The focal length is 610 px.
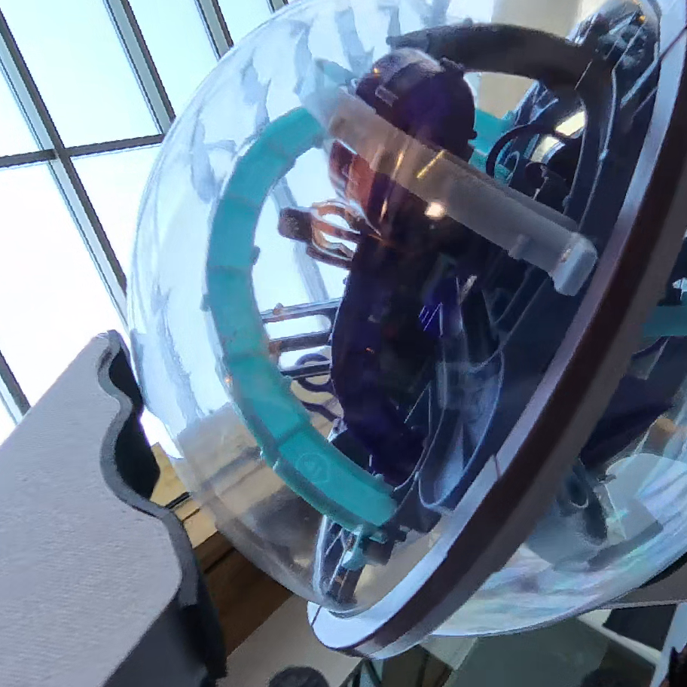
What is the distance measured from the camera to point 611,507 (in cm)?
9.8

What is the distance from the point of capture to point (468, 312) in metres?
0.095

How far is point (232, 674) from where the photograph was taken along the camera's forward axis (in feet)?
14.116

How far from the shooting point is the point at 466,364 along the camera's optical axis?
9.4 centimetres

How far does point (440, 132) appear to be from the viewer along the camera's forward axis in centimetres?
9.9

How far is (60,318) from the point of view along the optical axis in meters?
4.240

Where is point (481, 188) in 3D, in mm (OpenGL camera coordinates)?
(22, 24, -92)

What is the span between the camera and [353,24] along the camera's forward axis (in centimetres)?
11.3

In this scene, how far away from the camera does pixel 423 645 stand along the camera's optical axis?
4.687 meters

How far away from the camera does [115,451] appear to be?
10.0 cm
